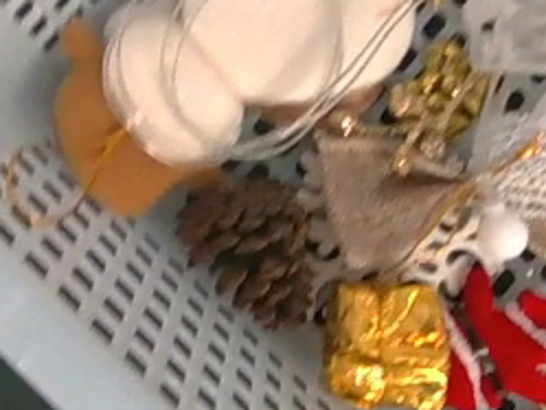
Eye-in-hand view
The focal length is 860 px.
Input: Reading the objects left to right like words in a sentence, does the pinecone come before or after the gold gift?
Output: before
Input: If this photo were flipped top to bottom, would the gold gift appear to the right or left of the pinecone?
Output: right
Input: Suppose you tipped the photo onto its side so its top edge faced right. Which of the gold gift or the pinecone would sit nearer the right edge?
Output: the pinecone
